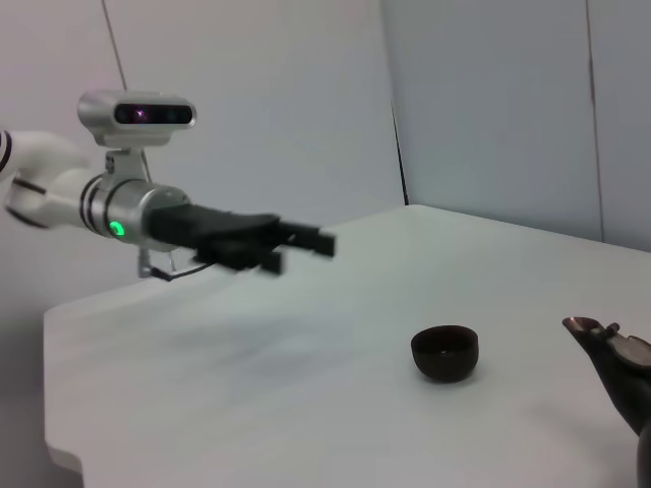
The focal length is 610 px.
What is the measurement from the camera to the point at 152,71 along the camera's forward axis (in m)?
0.810

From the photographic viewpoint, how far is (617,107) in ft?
2.104

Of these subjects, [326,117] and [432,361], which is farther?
[326,117]

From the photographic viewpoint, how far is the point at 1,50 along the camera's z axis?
2.381 feet

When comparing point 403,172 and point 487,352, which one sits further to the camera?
point 403,172

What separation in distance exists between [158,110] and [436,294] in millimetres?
325

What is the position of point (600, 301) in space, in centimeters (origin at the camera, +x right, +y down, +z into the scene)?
(24.0, 5.0, 55.6)

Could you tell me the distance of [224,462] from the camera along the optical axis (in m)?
0.412

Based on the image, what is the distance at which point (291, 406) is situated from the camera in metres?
0.467

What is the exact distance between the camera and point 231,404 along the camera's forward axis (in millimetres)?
486

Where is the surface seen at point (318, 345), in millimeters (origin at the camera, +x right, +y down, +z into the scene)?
(-12, 91, 563)

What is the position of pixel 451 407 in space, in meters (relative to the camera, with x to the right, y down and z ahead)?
(0.083, 0.113, 0.430)

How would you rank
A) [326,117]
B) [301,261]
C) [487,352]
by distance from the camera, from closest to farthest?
[487,352]
[301,261]
[326,117]

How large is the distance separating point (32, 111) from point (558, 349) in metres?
0.651

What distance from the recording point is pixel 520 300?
58.8cm

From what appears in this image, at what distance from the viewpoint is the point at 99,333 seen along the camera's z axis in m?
0.689

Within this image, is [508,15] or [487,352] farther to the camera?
[508,15]

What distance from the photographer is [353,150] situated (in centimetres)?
97.5

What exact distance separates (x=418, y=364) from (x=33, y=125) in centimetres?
57.0

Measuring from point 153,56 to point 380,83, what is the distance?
35.2 centimetres

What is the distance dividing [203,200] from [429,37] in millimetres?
394

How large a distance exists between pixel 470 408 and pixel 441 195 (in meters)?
0.576

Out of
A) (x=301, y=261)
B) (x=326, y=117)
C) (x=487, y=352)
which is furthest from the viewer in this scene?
(x=326, y=117)
